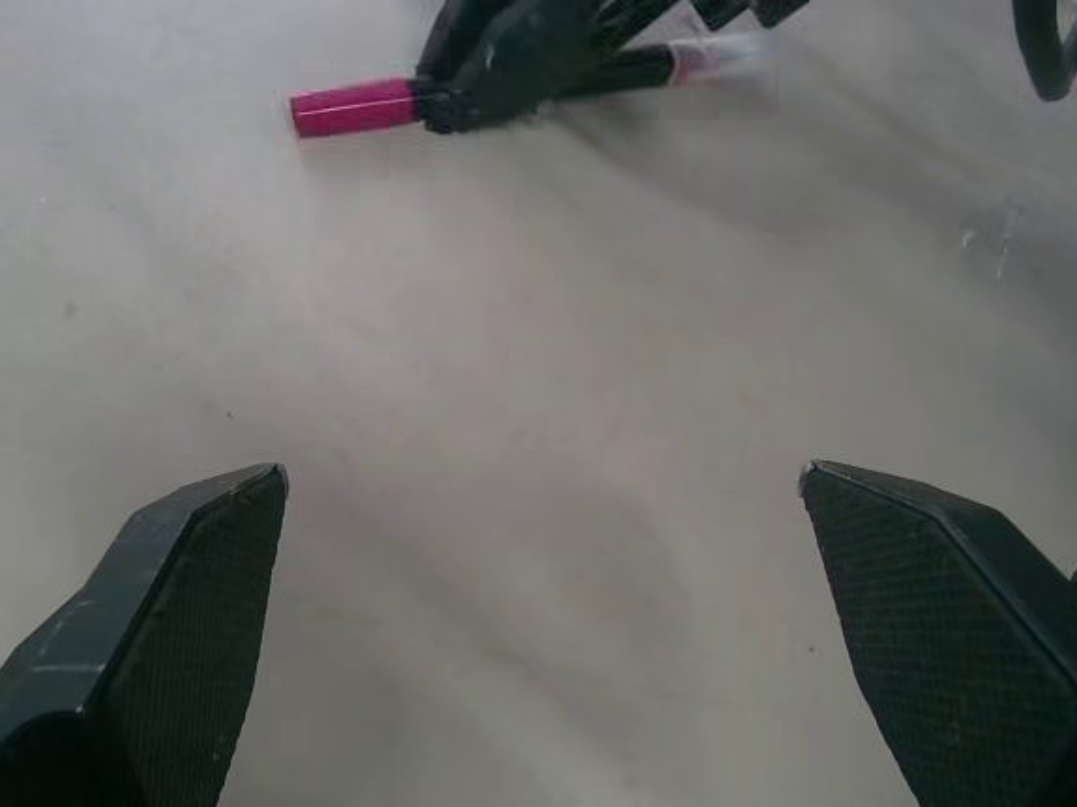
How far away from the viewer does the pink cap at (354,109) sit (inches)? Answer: 7 inches.
